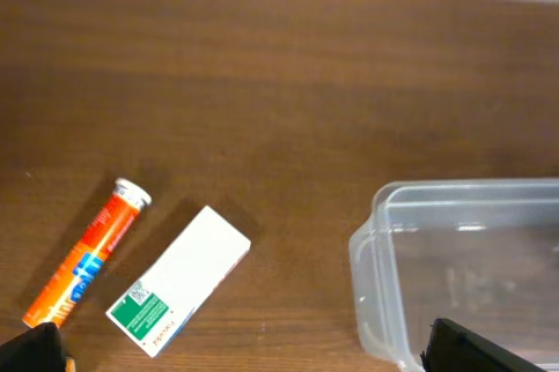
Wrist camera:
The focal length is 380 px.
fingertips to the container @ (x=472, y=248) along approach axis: 233 mm.
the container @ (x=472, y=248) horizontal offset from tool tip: 214 mm to the right.
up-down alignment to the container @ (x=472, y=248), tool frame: 119 mm down.
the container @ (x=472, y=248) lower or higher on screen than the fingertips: Higher.
